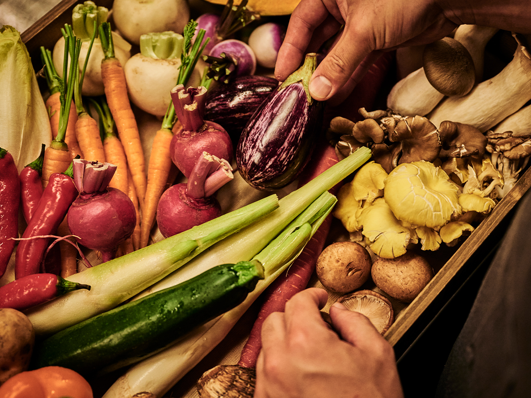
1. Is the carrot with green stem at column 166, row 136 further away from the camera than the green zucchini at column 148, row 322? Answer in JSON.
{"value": true}
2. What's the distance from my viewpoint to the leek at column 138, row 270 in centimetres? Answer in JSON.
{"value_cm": 32.9}
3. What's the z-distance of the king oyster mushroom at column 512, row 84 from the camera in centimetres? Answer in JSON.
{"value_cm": 37.2}
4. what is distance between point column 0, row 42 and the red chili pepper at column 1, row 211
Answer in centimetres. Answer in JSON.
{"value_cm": 15.2}
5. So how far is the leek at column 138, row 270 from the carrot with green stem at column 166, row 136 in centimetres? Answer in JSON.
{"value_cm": 14.4}
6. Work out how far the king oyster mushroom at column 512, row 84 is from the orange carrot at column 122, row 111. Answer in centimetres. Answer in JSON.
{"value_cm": 34.4}
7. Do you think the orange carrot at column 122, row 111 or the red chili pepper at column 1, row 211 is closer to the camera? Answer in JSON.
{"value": "red chili pepper"}
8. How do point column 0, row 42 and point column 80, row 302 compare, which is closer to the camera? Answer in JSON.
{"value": "point column 80, row 302"}
